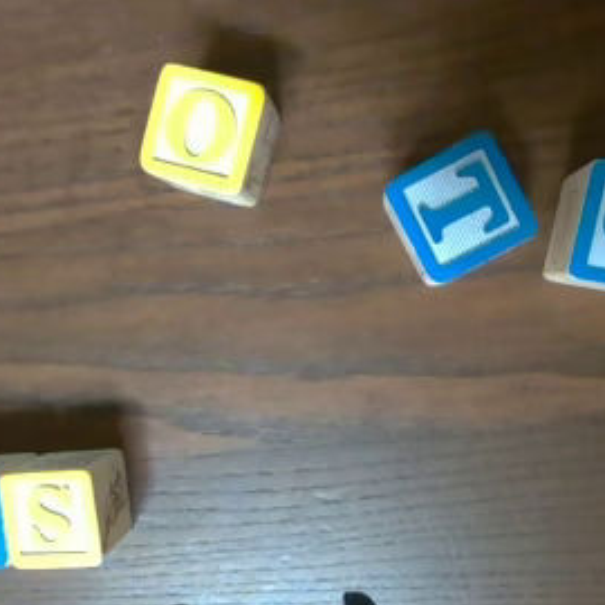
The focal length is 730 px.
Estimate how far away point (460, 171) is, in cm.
18.7
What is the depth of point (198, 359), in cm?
23.8
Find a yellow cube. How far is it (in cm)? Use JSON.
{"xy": [213, 126], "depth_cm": 19.6}
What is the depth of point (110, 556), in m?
0.253
